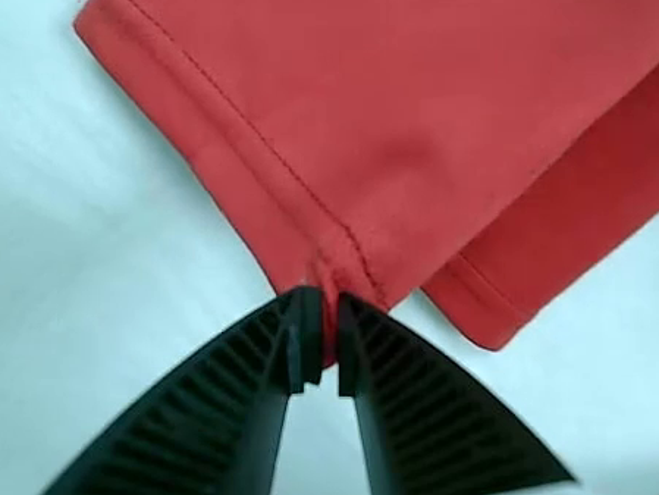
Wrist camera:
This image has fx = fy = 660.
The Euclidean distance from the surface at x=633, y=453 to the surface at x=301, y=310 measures 17.2cm.
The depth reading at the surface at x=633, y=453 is 24.0cm.
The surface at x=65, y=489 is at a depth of 8.3cm.
